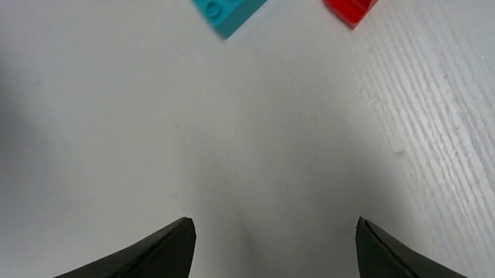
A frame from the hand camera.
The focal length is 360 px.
Should the jaws be shifted right to match up with the red lego seen at (350,0)? True or false?
true
